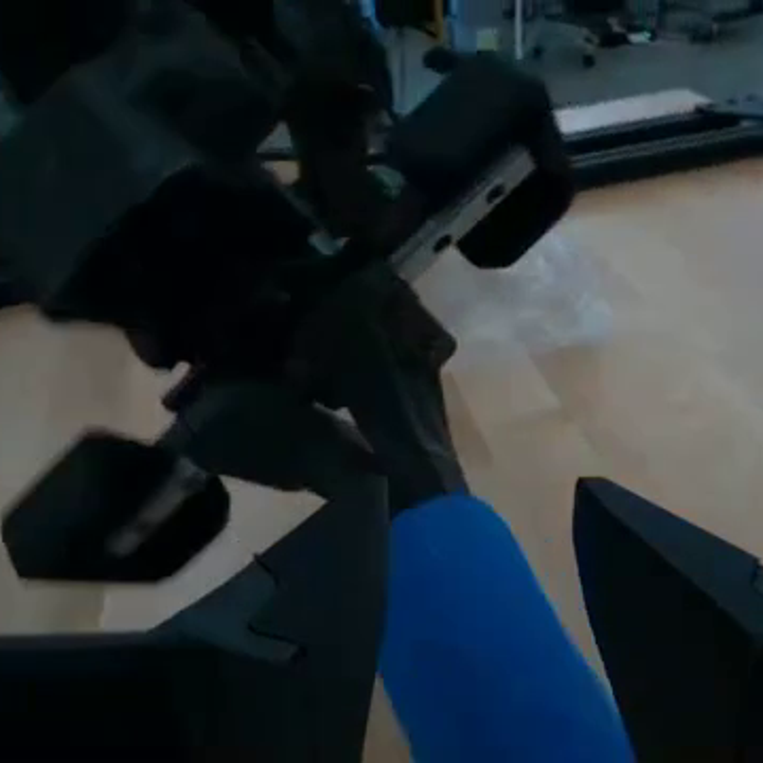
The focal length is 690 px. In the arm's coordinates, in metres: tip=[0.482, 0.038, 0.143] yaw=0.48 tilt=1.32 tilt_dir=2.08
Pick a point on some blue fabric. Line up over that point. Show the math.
Blue fabric: at (501, 698)
Where the gripper would land: (493, 664)
Offset right in the image ≈ 0.001 m
Offset up in the image ≈ -0.005 m
Image right, in the arm's axes = (cos(yaw), sin(yaw)) = (cos(0.48), sin(0.48)) = (0.887, 0.462)
Image up, in the arm's axes = (-sin(yaw), cos(yaw)) = (-0.462, 0.887)
Move = offset right × image right + offset up × image up = 0.001 × (0.887, 0.462) + (-0.005) × (-0.462, 0.887) = (0.003, -0.004) m
Goal = tip + move = (0.482, 0.038) + (0.003, -0.004) = (0.485, 0.034) m
Length of the move = √(0.003² + (-0.004)²) = 0.005 m
Lined up already (within 0.02 m)? 0.005 < 0.02, so yes
